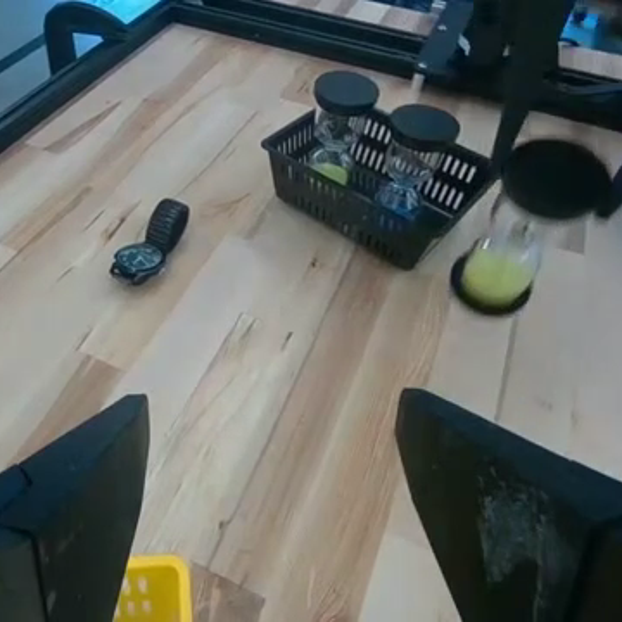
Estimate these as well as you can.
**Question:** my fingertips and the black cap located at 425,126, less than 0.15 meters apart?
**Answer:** no

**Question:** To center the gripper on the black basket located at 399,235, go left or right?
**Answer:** right

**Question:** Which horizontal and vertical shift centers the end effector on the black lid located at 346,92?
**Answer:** 0.072 meters right; 0.070 meters up

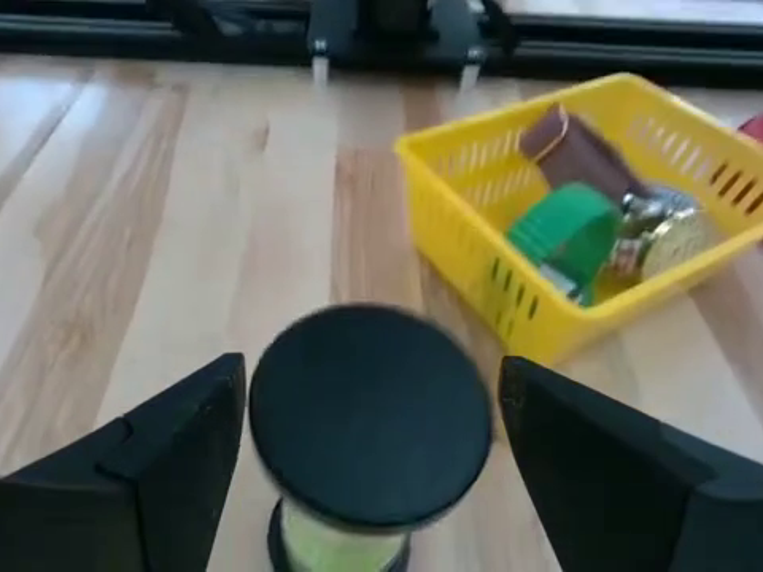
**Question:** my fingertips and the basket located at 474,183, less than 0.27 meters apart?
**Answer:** yes

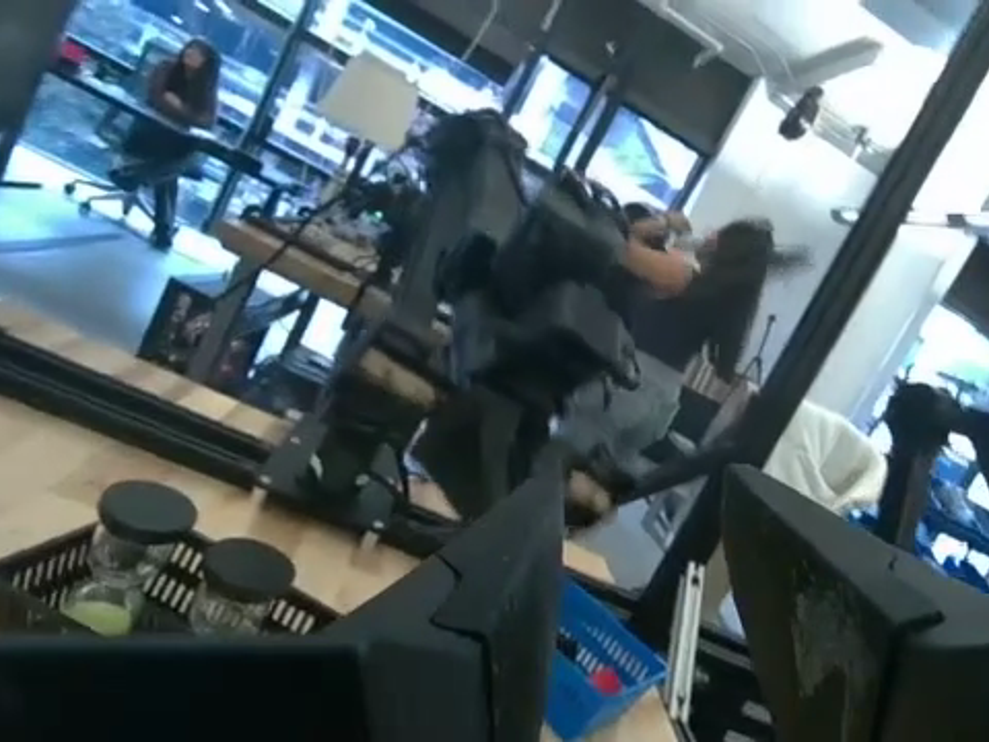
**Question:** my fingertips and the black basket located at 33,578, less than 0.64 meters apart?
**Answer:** yes

